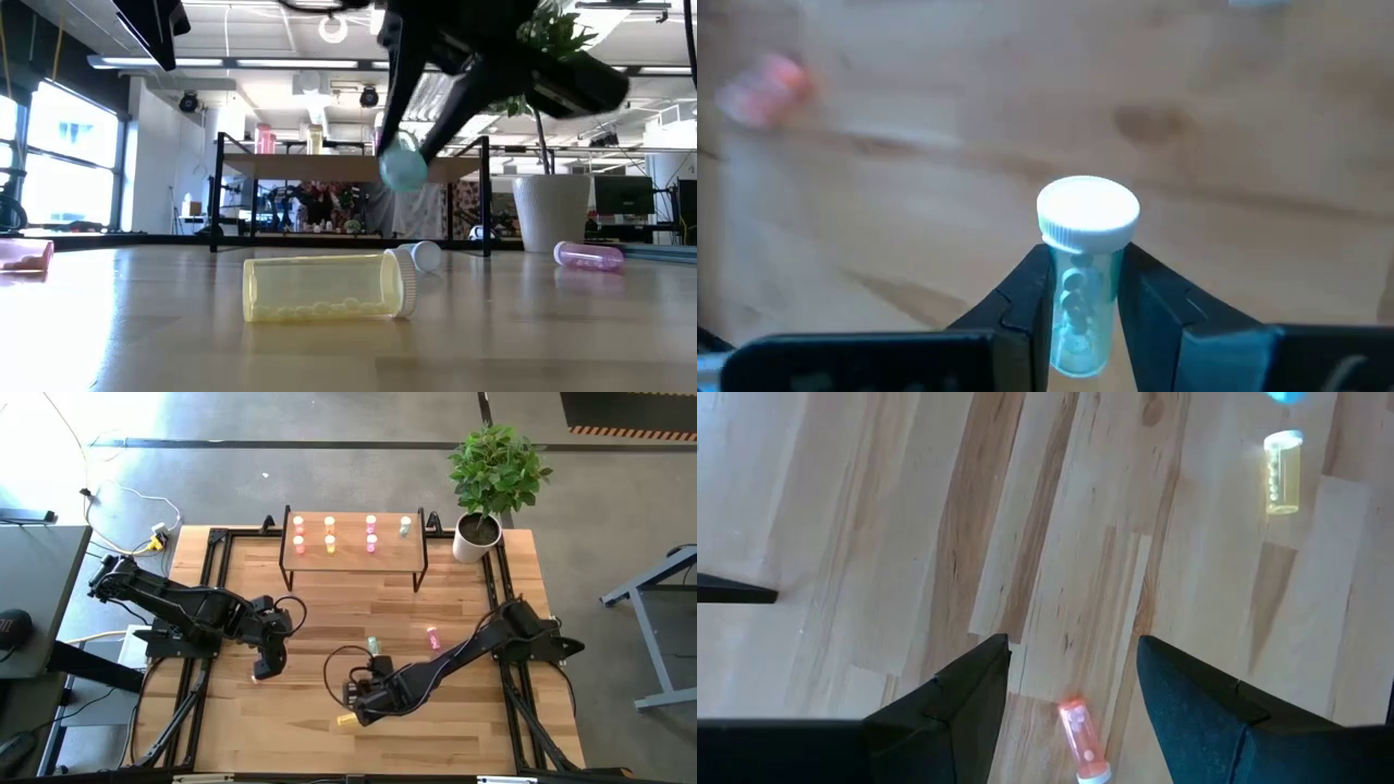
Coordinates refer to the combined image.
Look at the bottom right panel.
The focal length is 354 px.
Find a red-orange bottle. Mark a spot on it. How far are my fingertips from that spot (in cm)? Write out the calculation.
Where the fingertips would meet: pixel (1080, 652), depth ≈ 11.0 cm
Red-orange bottle: pixel (1083, 741), depth ≈ 28.8 cm
Ahead = object depth - fingertip depth = 28.8 - 11.0 = 17.8 cm
Right of the fingertips ≈ 1.9 cm
Down from the fingertips ≈ 10.4 cm
Total distance = √(ahead² + right² + down²) = √(17.8² + 1.9² + 10.4²) = 20.7 cm
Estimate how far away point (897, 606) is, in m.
0.29
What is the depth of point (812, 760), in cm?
3.5
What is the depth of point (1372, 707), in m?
0.30
